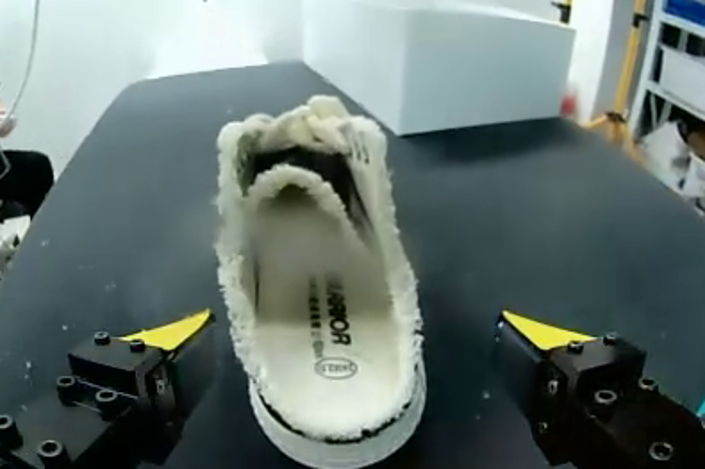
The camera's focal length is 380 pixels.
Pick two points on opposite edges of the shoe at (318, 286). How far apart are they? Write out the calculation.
True span ≈ 7.5 cm
Edge pixels: (226, 306), (410, 267)
Apparent span = √((410 − 226)² + (306 − 267)²) = 188 px
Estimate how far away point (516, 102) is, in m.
0.462
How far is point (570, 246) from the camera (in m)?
0.258
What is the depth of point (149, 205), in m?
0.281
